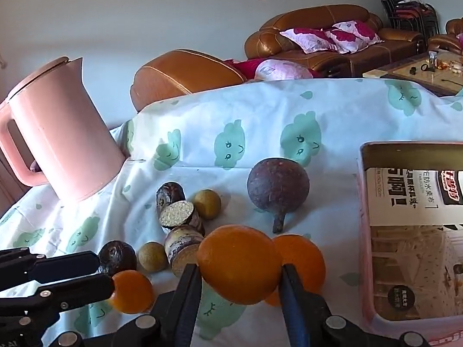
To place the purple beet @ (276,183) at the pink kettle @ (72,146), which direction across the image would it travel, left or right?
left
To get the purple beet @ (276,183) onto the big orange @ (238,259), is the required image direction down or up?
down
The gripper's maximum opening is 50 millimetres. Is the big orange @ (238,259) too wide to go between the fingers? Answer yes or no.
no
The big orange @ (238,259) stays put while the purple beet @ (276,183) is moved to it. Is that move closer to the camera or farther from the camera?
closer
